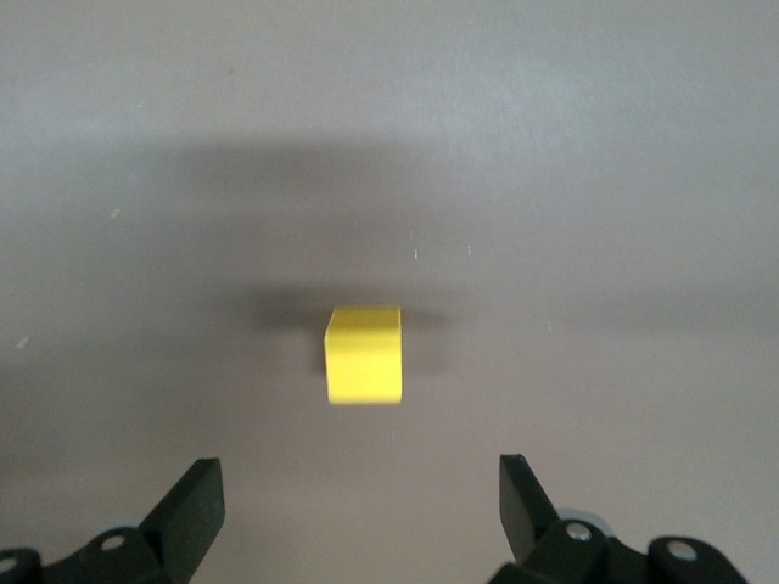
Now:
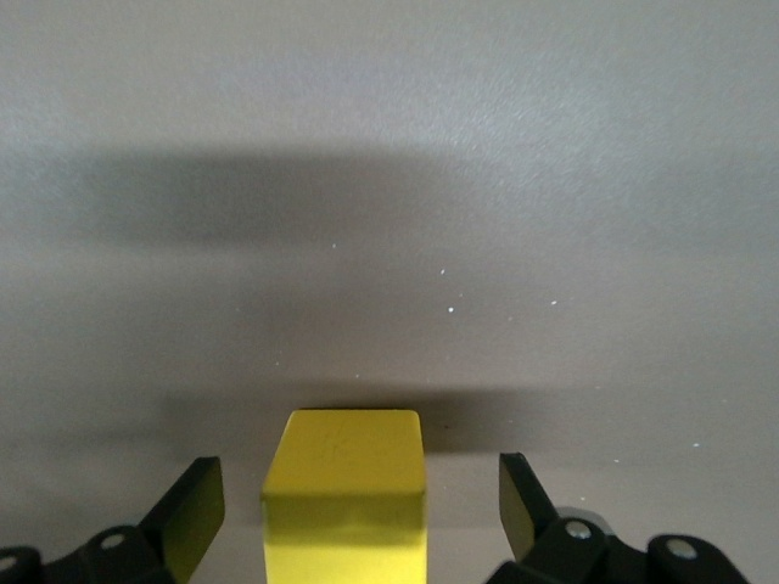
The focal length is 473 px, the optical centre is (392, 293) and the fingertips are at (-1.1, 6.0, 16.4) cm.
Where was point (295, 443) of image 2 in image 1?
[337, 324]
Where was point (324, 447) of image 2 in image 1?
[352, 326]
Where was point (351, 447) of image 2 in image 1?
[366, 328]
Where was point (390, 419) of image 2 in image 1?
[385, 311]
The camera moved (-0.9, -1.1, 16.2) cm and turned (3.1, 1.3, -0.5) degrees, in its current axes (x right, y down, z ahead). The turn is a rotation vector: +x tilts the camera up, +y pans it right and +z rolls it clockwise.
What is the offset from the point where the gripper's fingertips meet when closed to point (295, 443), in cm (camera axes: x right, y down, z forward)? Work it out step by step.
Same point in image 1: (337, 324)
Lens distortion: small
With the camera's turn undone = (337, 324) rotated by (-3.1, -1.3, 0.5) degrees = (325, 349)
Parallax in y = 349 - 443 = -94 px
Pixels from centre = 349 - 293 = 56 px
Depth = (focal length × move down - pixels from centre × move ahead) / parallax = (473 × (-1.1) - 56 × 16.2) / (-94) = (-520.3 - 907.2) / (-94) = -1427.5 / (-94) = 15.2 cm
Right of the camera = (x - centre x) × depth / focal length = (295 - 392) × 15.2 / 473 = -3.1 cm
Down from the camera = (y - centre y) × depth / focal length = (443 - 293) × 15.2 / 473 = 4.8 cm
From the fingertips = (right, down, depth) - fingertips = (-3.1, 4.8, 15.2) - (-1.1, 6.0, 16.4) = (-2.0, -1.2, -1.2) cm
Between the fingers? maybe
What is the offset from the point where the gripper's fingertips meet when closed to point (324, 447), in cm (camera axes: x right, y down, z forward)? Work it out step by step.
Same point in image 1: (352, 326)
Lens distortion: small
With the camera's turn undone = (352, 326) rotated by (-3.1, -1.3, 0.5) degrees = (341, 352)
Parallax in y = 352 - 447 = -95 px
Pixels from centre = 352 - 293 = 59 px
Depth = (focal length × move down - pixels from centre × move ahead) / parallax = (473 × (-1.1) - 59 × 16.2) / (-95) = (-520.3 - 955.8) / (-95) = -1476.1 / (-95) = 15.5 cm
Right of the camera = (x - centre x) × depth / focal length = (324 - 392) × 15.5 / 473 = -2.2 cm
Down from the camera = (y - centre y) × depth / focal length = (447 - 293) × 15.5 / 473 = 5.0 cm
From the fingertips = (right, down, depth) - fingertips = (-2.2, 5.0, 15.5) - (-1.1, 6.0, 16.4) = (-1.1, -1.0, -0.9) cm
Between the fingers? yes
